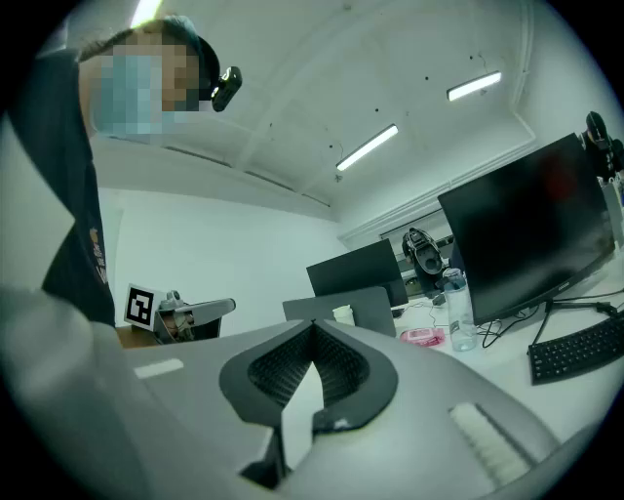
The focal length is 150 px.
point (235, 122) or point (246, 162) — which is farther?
point (246, 162)

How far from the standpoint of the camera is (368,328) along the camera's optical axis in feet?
2.054

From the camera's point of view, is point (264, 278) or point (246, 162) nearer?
point (264, 278)

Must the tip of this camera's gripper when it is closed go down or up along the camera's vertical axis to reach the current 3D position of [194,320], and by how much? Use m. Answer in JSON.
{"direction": "down", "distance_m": 0.070}

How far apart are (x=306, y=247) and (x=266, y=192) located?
53.35 inches

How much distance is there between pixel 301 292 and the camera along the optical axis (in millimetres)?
2305

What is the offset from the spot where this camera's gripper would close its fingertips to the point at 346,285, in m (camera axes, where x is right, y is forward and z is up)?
(0.211, 0.786, -0.185)

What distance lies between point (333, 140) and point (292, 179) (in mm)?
1316

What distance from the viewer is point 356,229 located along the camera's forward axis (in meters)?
3.368

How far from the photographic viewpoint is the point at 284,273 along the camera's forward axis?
2.248 metres

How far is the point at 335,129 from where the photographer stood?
213.4cm

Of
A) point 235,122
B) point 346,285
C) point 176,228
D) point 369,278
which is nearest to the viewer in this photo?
point 369,278

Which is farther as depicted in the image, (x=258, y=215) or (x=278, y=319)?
(x=258, y=215)

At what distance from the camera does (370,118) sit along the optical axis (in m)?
1.926

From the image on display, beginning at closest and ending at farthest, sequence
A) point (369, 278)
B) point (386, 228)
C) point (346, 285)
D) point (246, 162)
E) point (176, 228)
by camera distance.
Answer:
point (369, 278) → point (346, 285) → point (176, 228) → point (246, 162) → point (386, 228)

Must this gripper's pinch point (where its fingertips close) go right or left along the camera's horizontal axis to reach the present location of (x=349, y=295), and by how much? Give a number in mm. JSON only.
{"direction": "right", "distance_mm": 184}

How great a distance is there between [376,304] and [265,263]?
1.814 metres

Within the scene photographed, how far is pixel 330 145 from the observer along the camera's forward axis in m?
2.450

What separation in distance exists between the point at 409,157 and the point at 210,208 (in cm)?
385.0

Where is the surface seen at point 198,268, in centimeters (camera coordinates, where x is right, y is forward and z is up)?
(-135.5, 146.0, -23.9)

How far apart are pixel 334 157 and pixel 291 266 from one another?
90.52 inches

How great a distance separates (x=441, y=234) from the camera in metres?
2.463

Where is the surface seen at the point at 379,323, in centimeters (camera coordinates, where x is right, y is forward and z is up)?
(29.5, 58.5, -34.1)

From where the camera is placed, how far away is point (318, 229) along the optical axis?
10.871 feet

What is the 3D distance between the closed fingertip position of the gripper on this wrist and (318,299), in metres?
0.786

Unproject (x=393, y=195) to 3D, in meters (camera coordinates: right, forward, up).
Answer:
(1.728, 2.883, 1.129)

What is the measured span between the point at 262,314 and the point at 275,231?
135.5cm
